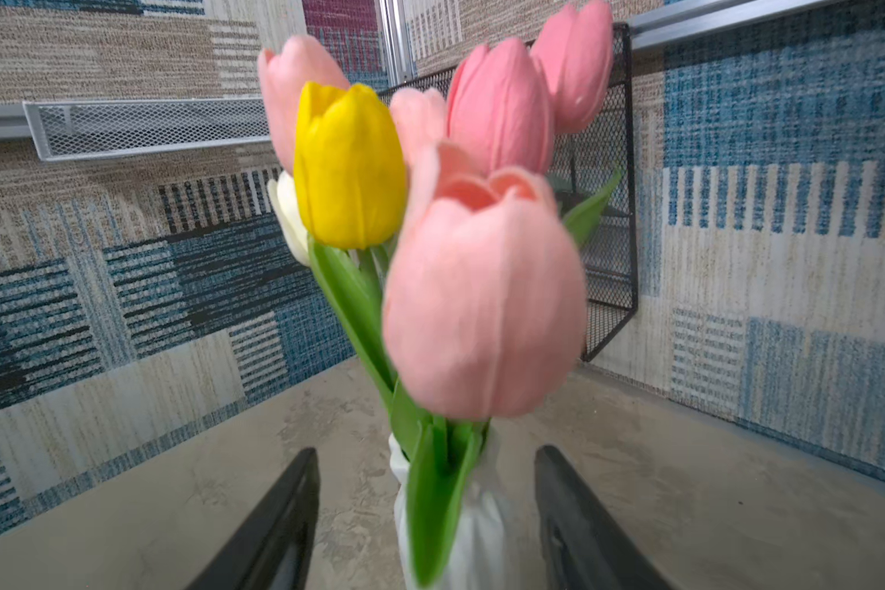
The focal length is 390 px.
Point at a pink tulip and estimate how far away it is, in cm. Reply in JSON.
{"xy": [485, 289], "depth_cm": 5.3}
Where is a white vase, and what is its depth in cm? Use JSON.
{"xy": [481, 575], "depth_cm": 17.2}
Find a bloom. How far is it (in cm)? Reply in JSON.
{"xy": [573, 47], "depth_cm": 13.6}
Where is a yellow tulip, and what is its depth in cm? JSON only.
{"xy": [351, 172], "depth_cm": 10.2}
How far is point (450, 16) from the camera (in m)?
0.594
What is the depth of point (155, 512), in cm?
40.7
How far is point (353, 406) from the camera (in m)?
0.528
